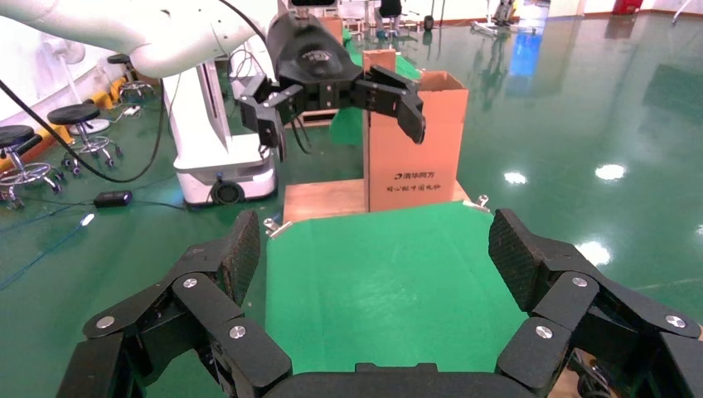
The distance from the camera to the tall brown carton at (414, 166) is 1.60 metres.
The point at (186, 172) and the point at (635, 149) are 3.03 metres apart.
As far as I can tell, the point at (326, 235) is 0.91 metres from the camera.
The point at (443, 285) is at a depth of 0.75 metres.
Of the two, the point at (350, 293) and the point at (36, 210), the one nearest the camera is the point at (350, 293).
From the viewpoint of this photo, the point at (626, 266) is 1.63 metres away.
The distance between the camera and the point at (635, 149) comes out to 2.53 metres.
